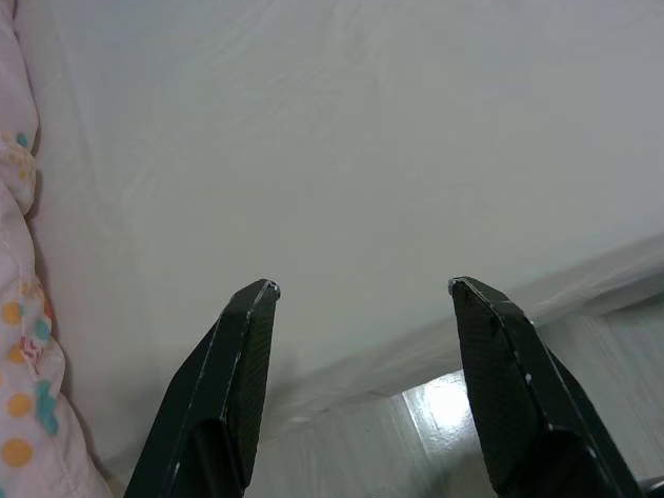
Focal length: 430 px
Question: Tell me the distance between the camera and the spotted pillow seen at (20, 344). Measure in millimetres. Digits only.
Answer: 270

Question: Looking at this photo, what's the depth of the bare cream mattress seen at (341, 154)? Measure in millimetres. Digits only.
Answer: 346

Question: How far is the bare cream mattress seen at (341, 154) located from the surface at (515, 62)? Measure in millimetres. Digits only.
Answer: 178

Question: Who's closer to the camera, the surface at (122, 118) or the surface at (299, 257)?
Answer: surface at (299, 257)

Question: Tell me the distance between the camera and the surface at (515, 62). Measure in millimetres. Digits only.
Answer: 370

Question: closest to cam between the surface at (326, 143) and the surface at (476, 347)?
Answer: surface at (476, 347)

